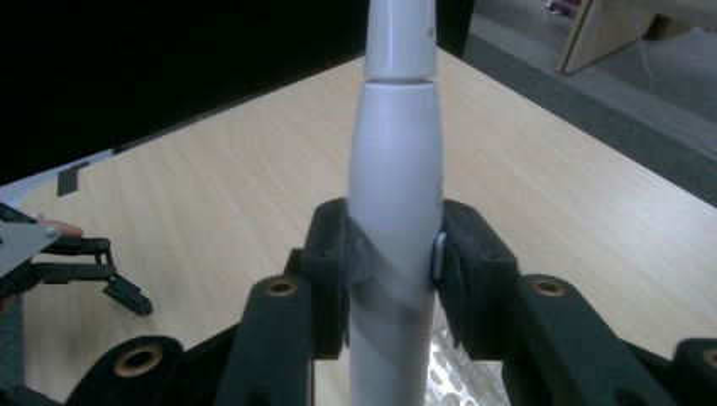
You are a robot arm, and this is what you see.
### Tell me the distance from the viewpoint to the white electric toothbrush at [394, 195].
8.4 centimetres

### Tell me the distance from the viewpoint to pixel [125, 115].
57.0 centimetres

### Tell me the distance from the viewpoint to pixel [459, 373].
27.4 centimetres

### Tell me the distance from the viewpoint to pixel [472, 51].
175.9 centimetres

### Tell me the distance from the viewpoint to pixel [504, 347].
7.4 centimetres

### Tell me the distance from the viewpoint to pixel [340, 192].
40.0 centimetres

